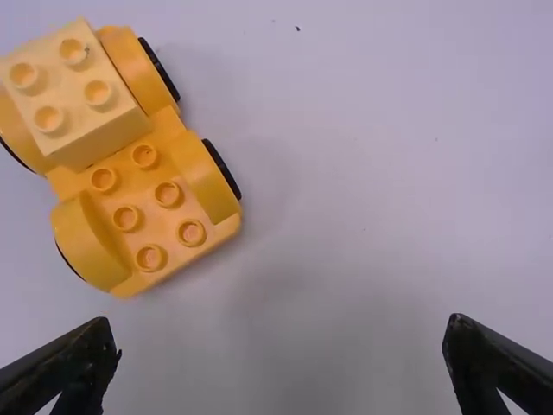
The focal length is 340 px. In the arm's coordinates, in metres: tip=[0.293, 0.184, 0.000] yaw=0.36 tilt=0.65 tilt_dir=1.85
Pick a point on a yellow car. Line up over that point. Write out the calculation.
Yellow car: at (182, 203)
Going straight down, the gripper lands at: (274, 319)
Gap right in the image ≈ -0.033 m
Gap up in the image ≈ 0.041 m
Image right, in the arm's axes = (cos(yaw), sin(yaw)) = (cos(0.36), sin(0.36)) = (0.936, 0.352)
Image up, in the arm's axes = (-sin(yaw), cos(yaw)) = (-0.352, 0.936)
Move = gap right × image right + gap up × image up = -0.033 × (0.936, 0.352) + 0.041 × (-0.352, 0.936) = (-0.045, 0.027) m
Goal = tip + move = (0.293, 0.184) + (-0.045, 0.027) = (0.248, 0.211) m
Distance to move = √((-0.045)² + 0.027²) = 0.052 m
Already lined up (within 0.02 m)? 0.052 ≥ 0.02, so no
